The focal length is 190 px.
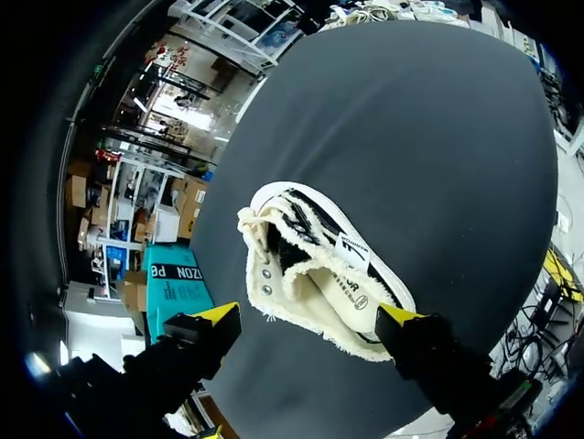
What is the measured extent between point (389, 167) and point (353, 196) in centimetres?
5.8

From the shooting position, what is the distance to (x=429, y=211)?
0.531ft

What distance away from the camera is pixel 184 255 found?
0.516 metres

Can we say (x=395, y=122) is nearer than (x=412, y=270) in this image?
No

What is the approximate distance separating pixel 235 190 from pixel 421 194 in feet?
1.227

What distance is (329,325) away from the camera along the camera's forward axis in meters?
0.159

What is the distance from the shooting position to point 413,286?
157mm

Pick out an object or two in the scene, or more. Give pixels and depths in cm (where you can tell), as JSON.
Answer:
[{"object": "shoe", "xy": [320, 270]}, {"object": "cream insole", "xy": [340, 286], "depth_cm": 18.8}]

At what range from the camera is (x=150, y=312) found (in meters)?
0.520

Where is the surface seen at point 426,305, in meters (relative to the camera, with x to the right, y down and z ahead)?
(0.132, 0.084, 0.143)

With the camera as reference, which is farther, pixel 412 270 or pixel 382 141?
pixel 382 141

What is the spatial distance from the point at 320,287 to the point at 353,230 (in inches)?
2.86

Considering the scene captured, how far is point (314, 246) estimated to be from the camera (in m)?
0.147

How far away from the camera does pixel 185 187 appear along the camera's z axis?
63.08 inches

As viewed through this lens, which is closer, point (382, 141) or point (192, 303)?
point (382, 141)

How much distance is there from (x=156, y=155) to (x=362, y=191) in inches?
114.37

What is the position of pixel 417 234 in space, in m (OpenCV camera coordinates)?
(0.128, 0.013, 0.167)

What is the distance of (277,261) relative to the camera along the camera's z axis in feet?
0.642
